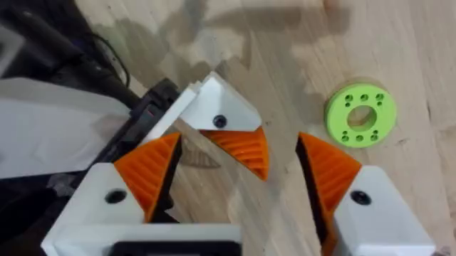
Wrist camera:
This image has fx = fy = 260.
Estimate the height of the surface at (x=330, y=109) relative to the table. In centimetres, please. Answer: 1.9 centimetres.
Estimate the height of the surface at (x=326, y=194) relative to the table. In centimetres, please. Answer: 27.2 centimetres.
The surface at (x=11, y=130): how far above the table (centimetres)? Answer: 24.8 centimetres.
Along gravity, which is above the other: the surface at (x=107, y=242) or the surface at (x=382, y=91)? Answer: The surface at (x=107, y=242).
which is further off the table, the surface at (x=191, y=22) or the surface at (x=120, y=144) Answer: The surface at (x=120, y=144).
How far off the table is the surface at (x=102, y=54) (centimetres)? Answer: 0.0 centimetres.
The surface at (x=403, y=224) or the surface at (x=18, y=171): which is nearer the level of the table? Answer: The surface at (x=18, y=171).
